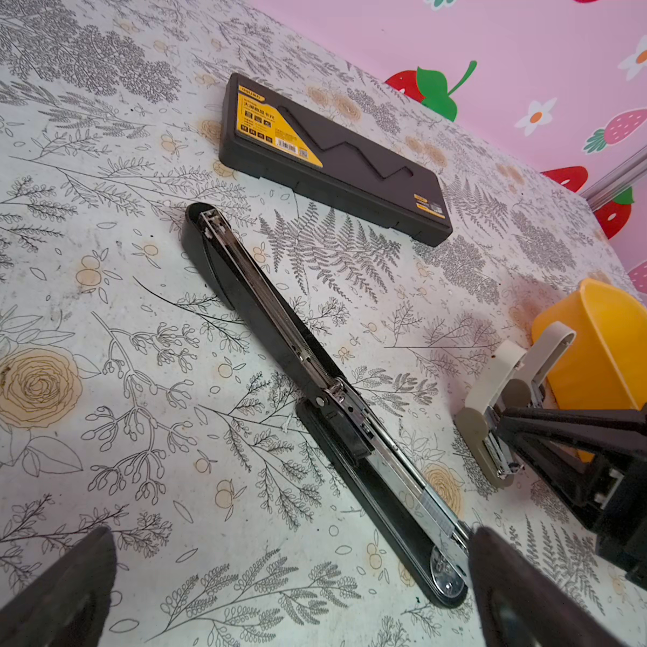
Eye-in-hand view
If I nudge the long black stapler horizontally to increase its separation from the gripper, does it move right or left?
Right.
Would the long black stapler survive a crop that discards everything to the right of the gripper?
No.
